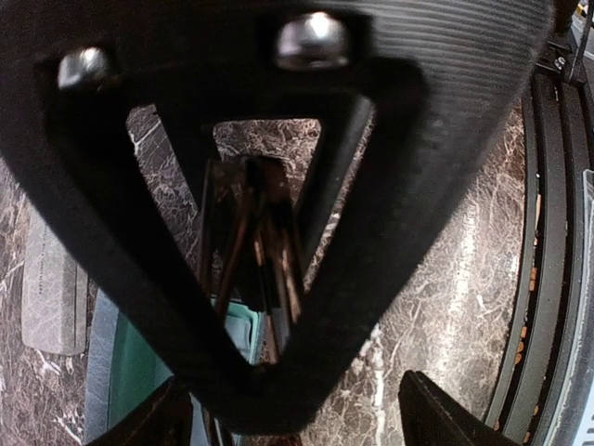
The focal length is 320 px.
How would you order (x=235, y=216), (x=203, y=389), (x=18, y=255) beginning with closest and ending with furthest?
(x=203, y=389)
(x=235, y=216)
(x=18, y=255)

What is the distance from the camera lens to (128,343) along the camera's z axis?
149mm

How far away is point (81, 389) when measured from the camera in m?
0.217

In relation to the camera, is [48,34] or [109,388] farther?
[109,388]

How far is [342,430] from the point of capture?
17.4 centimetres

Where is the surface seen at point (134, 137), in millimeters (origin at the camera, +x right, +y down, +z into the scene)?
(-149, -84, 274)

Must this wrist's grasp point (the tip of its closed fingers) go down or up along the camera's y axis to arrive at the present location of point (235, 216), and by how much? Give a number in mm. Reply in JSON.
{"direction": "up", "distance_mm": 56}

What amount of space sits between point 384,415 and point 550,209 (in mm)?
188

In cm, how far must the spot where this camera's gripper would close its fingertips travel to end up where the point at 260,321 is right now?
10.0

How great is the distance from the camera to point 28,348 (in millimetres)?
241

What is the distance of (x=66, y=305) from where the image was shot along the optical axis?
0.210 m

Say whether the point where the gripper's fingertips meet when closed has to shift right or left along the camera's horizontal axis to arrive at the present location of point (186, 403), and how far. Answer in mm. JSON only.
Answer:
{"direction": "left", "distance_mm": 31}

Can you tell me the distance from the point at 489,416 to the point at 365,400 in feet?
0.291

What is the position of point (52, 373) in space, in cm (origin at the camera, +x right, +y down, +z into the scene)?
(-23.1, 14.6, 22.7)

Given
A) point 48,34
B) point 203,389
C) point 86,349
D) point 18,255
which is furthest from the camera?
point 18,255

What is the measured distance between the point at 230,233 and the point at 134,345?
125 mm

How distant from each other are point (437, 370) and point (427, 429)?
0.450 ft

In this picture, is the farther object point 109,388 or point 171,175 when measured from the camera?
point 171,175

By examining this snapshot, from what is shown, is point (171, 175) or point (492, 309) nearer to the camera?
point (492, 309)

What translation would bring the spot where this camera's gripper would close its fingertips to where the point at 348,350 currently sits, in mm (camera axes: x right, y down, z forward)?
(7, -34, -45)

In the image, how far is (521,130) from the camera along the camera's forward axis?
200 mm

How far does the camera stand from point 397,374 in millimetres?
178

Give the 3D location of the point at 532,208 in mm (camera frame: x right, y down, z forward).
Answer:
(176, -11, 184)

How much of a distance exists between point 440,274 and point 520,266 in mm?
61

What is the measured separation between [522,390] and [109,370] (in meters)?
0.251

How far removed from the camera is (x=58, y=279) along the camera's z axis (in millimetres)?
210

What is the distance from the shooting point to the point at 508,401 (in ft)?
0.509
